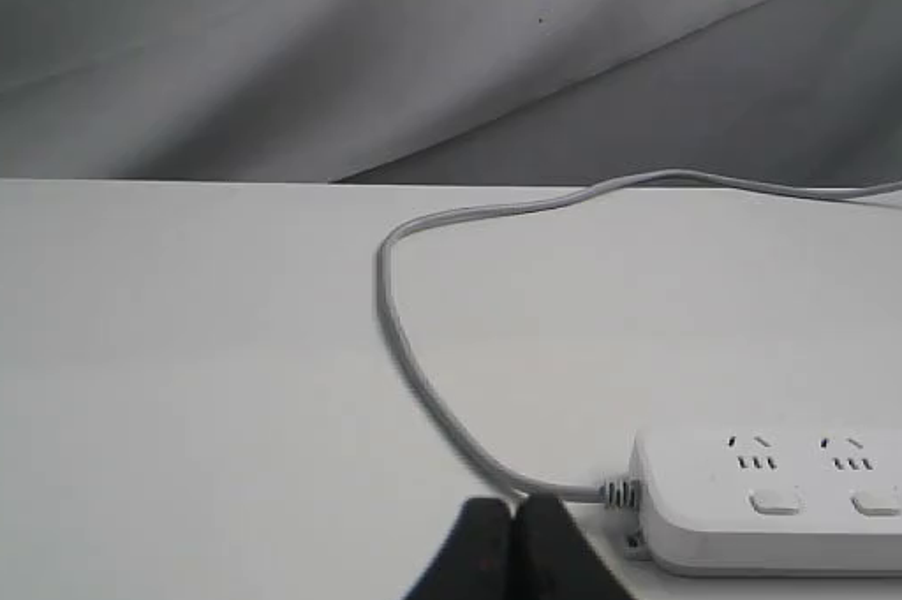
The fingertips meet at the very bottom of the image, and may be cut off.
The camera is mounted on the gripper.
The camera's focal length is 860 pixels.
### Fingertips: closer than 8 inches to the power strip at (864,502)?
No.

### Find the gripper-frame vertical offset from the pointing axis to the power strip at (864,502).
Down 3.9 inches.

